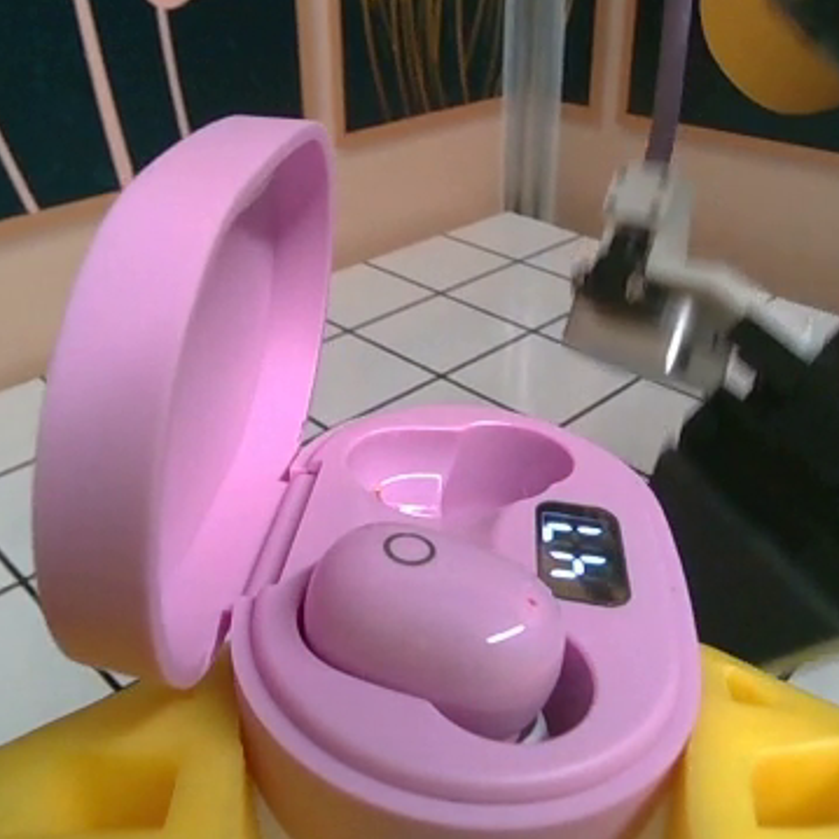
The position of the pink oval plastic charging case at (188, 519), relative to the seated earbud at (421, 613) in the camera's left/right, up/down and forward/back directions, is 0.021 m left, 0.005 m up and 0.013 m forward.
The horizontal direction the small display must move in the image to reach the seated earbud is left.
